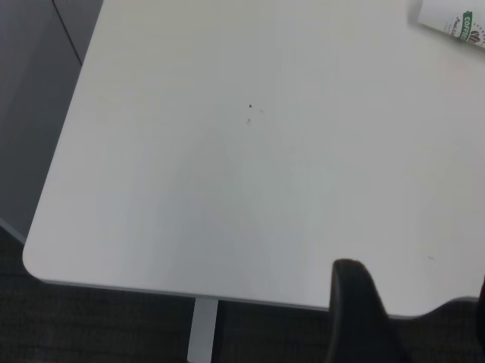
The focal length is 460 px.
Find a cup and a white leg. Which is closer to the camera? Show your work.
Cup: pixel (455, 18), depth ≈ 59.1 cm
White leg: pixel (202, 333), depth ≈ 115.8 cm
Comparison: 59.1 < 115.8
Closer: cup
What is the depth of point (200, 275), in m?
0.48
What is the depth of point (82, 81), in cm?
58.1
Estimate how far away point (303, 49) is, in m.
0.60
